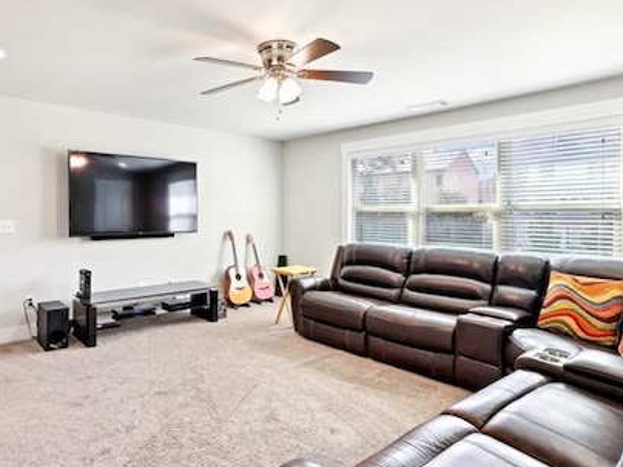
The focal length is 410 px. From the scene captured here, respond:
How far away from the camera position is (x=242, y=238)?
19.0ft

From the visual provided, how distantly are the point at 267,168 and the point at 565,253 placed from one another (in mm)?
3663

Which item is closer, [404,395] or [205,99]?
[404,395]

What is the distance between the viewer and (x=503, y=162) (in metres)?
4.49

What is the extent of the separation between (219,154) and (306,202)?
1449mm

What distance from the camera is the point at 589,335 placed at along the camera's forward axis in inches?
121

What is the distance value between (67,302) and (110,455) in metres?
2.44

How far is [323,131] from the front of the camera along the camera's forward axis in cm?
565

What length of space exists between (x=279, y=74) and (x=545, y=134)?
2.77m

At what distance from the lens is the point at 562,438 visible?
1707mm

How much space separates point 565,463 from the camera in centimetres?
157

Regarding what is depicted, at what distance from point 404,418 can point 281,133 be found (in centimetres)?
400

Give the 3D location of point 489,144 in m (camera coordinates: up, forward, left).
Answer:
(0.92, 4.56, -1.75)

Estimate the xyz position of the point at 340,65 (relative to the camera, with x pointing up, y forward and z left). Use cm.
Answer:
(126, 312, -19)

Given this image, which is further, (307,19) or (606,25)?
(606,25)

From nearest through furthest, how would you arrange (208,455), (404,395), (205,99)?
1. (208,455)
2. (404,395)
3. (205,99)

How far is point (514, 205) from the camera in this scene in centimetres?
444

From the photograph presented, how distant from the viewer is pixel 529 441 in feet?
5.51

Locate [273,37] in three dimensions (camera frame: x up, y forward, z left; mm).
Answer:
(1224, 2532, 251)

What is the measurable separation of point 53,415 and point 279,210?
4.41 m

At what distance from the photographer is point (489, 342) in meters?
3.06

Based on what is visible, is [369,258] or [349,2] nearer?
[349,2]

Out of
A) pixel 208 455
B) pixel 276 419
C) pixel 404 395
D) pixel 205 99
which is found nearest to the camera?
pixel 208 455
